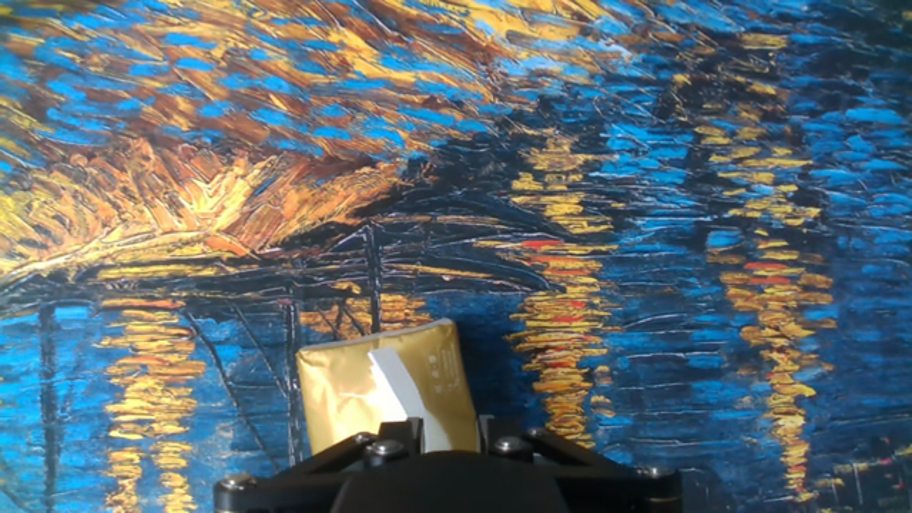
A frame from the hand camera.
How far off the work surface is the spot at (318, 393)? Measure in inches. 2.1
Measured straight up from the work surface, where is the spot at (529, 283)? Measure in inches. 0.0
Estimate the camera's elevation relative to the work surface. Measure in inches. 15.9
